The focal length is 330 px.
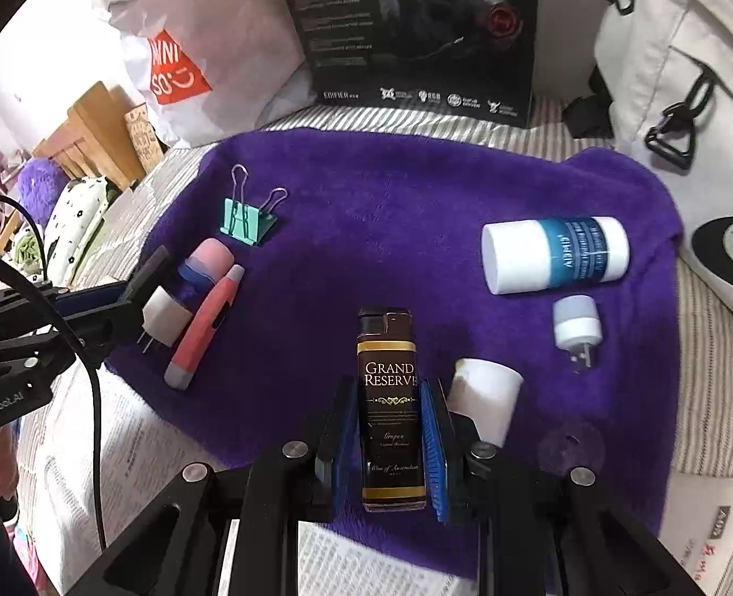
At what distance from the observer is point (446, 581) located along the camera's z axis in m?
0.108

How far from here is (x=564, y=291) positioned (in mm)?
154

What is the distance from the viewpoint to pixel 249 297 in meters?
0.200

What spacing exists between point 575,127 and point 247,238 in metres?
0.289

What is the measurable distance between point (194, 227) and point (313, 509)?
0.751ft

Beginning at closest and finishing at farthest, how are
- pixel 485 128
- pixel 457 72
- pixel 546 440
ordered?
pixel 546 440 < pixel 457 72 < pixel 485 128

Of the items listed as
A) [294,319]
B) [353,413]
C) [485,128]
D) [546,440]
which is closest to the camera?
[353,413]

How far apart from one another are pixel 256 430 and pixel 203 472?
97 mm

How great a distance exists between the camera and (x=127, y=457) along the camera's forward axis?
168mm

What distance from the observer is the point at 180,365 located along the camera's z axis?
0.572ft

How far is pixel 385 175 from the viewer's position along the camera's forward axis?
0.697 ft

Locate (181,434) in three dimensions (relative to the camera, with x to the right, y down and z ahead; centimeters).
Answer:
(-11.8, 8.4, 17.1)

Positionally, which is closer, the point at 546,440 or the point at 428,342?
the point at 546,440

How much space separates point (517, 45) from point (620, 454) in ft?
0.879

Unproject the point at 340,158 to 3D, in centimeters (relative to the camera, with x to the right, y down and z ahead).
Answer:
(-2.0, -9.9, 21.9)

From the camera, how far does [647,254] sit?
12.9cm

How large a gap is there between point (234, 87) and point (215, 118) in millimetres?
44

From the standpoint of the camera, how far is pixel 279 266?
0.677 feet

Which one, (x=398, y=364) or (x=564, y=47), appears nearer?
(x=398, y=364)

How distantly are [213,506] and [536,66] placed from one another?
39.5 centimetres

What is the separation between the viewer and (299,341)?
0.585 ft

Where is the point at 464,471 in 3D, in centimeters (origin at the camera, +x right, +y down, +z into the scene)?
(2.4, 4.4, 7.3)

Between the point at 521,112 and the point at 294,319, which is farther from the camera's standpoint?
the point at 521,112
